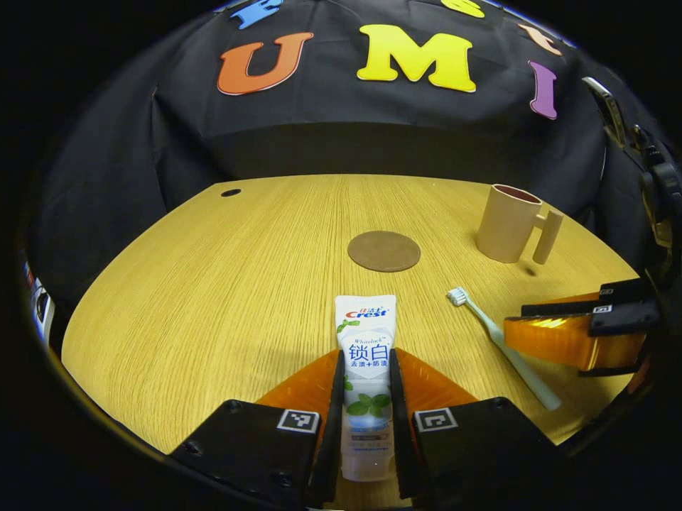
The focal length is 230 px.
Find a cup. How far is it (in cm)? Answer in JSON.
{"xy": [511, 217], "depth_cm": 22.7}
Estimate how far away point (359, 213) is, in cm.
36.1
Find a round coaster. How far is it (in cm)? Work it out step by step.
Pixel: (382, 250)
Endpoints: (347, 251), (420, 251)
Apparent span = 420 − 347 = 73 px
Physical span ≈ 8.9 cm
Depth = focal length × physical span ÷ apparent span = 230 × 8.9 ÷ 73 = 28.0 cm
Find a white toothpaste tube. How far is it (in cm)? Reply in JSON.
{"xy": [366, 313], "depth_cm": 15.1}
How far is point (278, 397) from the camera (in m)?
0.08
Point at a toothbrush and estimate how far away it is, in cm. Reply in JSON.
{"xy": [458, 295], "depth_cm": 20.9}
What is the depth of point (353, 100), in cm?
43.9
